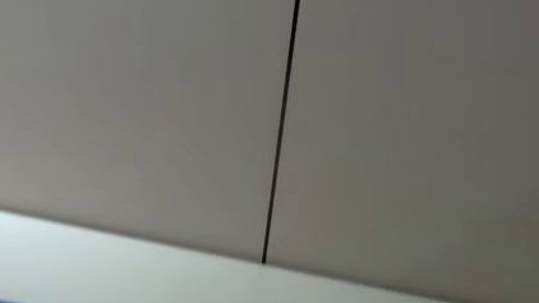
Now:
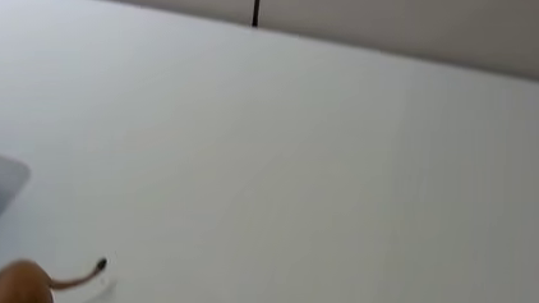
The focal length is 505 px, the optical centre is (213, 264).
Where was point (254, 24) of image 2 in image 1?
[263, 261]
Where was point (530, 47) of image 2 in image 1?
[473, 283]
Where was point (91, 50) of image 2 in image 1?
[142, 287]
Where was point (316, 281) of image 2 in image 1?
out of view
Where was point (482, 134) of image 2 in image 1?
out of view
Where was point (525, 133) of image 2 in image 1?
out of view
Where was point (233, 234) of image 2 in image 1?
out of view
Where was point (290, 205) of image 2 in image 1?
out of view
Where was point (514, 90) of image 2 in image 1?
out of view
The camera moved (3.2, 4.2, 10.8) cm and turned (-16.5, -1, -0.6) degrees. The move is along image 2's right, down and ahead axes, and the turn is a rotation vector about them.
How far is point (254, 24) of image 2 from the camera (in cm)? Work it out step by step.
Match in image 1: (263, 261)
Lens distortion: small
With the camera's turn undone = (263, 261) rotated by (16.5, 1, 0.6) degrees = (275, 112)
Parallax in y = 112 - 24 = 88 px
Pixels from centre = 112 - 264 = -152 px
Depth = (focal length * move down - pixels from centre * move ahead) / parallax = (505 * 4.2 - (-152) * 10.8) / 88 = (2121 - (-1641.6)) / 88 = 3762.6 / 88 = 42.8 cm
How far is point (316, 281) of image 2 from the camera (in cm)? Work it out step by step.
Match in image 1: out of view, so can't triangulate
Depth: about 24.6 cm
